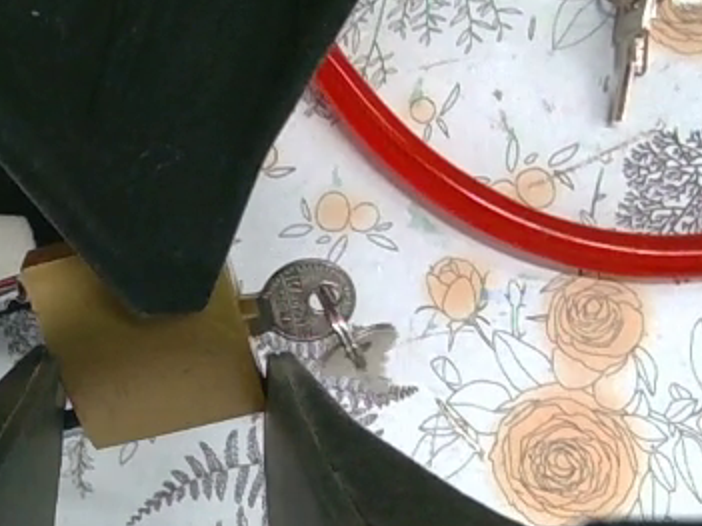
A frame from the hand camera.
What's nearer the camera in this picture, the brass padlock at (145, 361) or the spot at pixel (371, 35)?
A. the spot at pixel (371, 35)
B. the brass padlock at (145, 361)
B
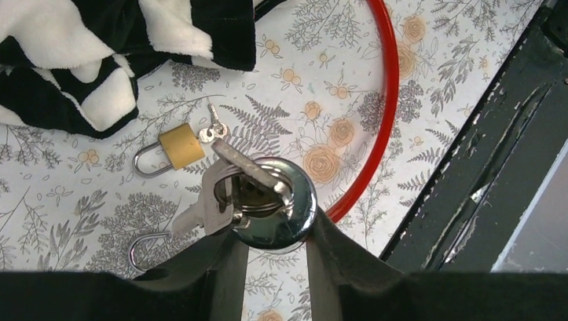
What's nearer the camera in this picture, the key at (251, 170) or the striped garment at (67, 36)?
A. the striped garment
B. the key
B
